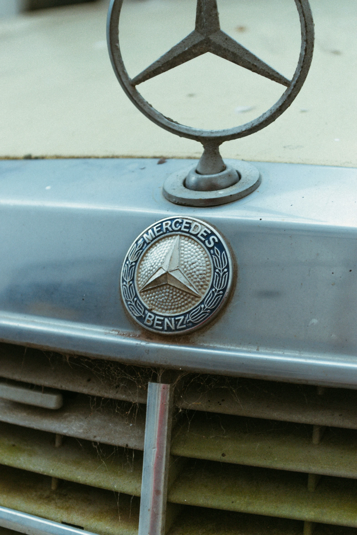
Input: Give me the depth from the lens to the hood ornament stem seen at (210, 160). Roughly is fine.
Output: About 0.36 meters.
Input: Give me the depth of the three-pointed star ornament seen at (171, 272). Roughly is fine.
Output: About 0.34 meters.
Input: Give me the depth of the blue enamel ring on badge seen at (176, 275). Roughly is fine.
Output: About 0.34 meters.
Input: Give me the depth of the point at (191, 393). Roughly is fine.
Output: About 0.35 meters.
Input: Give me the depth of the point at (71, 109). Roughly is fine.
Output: About 0.46 meters.
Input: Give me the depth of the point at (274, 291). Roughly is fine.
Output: About 0.33 meters.
